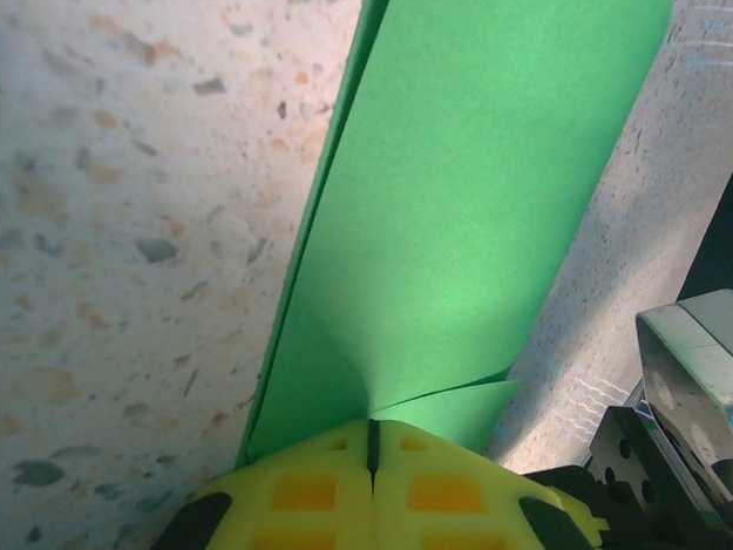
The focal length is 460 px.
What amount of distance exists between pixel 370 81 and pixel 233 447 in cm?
5.6

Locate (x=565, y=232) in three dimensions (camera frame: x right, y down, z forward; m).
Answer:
(0.059, -0.012, 0.134)

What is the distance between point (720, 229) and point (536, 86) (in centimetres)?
58.4

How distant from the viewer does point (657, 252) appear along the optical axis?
291mm

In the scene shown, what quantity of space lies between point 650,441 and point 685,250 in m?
0.32

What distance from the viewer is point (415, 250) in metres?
0.08

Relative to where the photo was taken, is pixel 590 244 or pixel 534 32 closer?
pixel 534 32

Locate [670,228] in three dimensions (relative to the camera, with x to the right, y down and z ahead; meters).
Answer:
(0.198, -0.031, 0.294)

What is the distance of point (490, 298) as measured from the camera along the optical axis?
0.368 ft

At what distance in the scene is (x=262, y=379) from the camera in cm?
6.7

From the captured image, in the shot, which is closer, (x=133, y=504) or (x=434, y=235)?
(x=133, y=504)

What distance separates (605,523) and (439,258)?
0.333 ft

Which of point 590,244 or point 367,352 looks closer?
point 367,352

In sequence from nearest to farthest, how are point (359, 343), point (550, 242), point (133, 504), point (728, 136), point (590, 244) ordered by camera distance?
point (133, 504), point (359, 343), point (550, 242), point (590, 244), point (728, 136)

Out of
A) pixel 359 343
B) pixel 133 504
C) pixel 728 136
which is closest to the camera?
pixel 133 504

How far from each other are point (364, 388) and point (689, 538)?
0.350 ft

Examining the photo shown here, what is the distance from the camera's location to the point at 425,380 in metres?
0.10

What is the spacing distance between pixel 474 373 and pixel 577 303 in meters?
0.09

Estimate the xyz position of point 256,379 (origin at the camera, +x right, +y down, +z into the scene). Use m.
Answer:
(-0.016, 0.015, 0.066)

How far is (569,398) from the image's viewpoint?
0.821 feet

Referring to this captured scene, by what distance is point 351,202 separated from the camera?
0.07 m

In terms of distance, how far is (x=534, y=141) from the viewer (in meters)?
0.10

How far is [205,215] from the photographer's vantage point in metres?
0.05
